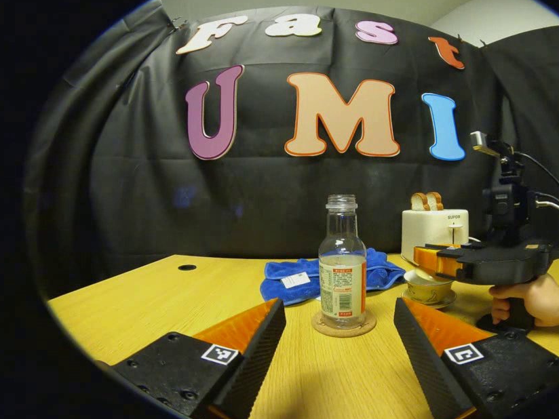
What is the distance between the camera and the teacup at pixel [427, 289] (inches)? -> 9.7 in
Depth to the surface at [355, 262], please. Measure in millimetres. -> 243 mm
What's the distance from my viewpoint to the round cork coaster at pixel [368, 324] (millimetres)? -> 251 mm
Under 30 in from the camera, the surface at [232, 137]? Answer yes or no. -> yes
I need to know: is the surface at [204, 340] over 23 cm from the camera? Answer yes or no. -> no
